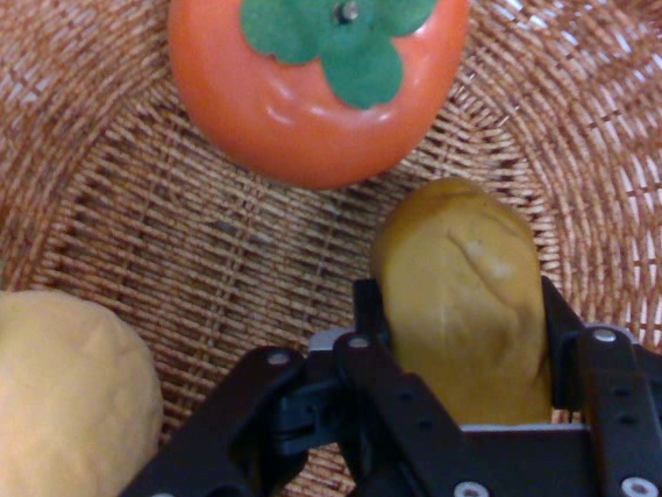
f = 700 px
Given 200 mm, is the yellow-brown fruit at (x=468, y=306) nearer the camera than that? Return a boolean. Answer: True
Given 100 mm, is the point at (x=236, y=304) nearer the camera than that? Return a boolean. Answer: False
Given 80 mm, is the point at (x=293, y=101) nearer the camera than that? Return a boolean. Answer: False
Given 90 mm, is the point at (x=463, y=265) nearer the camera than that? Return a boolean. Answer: False
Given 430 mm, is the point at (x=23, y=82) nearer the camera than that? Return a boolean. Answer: True
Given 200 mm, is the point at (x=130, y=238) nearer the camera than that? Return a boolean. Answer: False
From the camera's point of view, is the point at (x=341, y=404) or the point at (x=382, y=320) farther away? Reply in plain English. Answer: Probably the point at (x=382, y=320).
